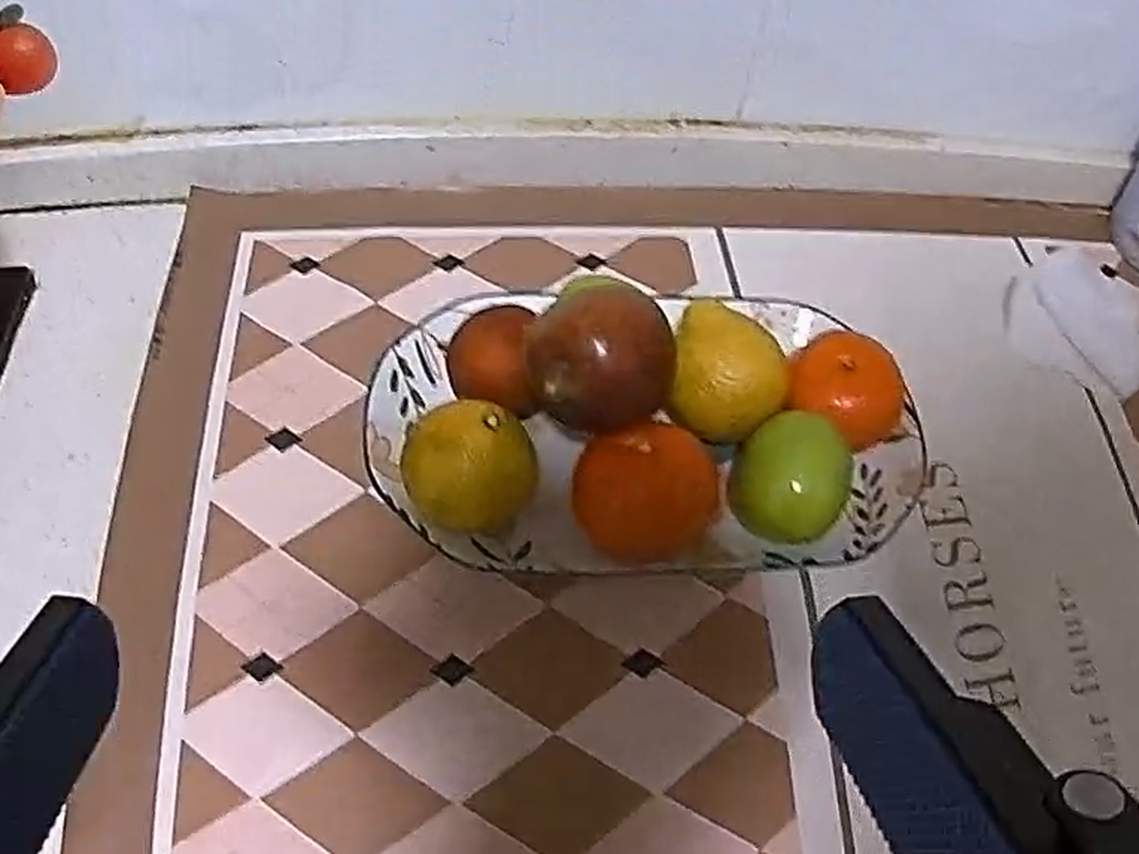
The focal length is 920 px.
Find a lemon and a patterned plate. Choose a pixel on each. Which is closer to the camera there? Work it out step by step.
Lemon: pixel (465, 459), depth: about 38.2 cm
Patterned plate: pixel (407, 385), depth: about 45.6 cm
Depths: 38.2 < 45.6
Answer: lemon
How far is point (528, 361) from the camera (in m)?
0.388
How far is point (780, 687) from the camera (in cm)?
37.4
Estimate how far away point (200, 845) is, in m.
0.331
